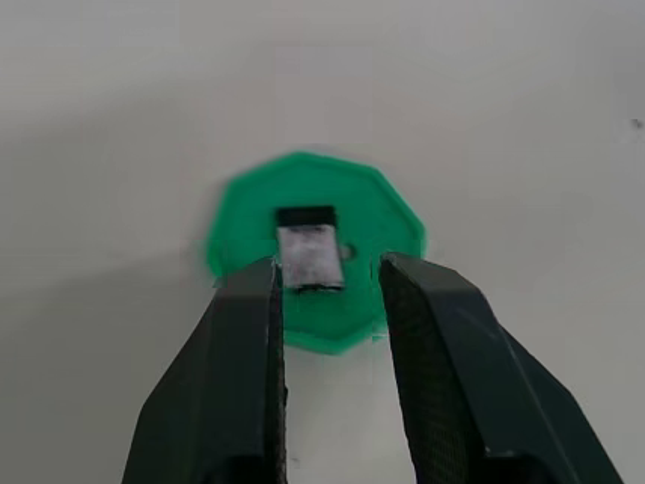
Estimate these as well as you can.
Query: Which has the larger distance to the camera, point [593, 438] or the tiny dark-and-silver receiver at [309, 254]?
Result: For point [593, 438] versus the tiny dark-and-silver receiver at [309, 254], the deeper object is the tiny dark-and-silver receiver at [309, 254].
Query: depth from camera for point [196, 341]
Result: The distance from the camera to point [196, 341] is 7.4 centimeters.
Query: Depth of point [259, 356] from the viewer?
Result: Measured from the camera, point [259, 356] is 6.9 centimeters away.
